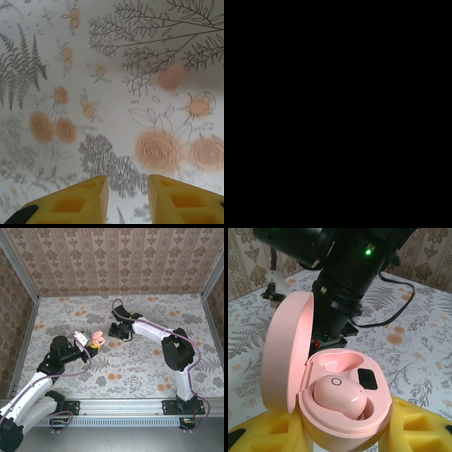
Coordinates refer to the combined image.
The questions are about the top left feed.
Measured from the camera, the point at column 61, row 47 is 0.190 m away.
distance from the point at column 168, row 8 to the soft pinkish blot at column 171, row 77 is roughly 0.049 m
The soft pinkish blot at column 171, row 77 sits 0.140 m from the camera.
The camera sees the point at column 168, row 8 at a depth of 0.131 m.
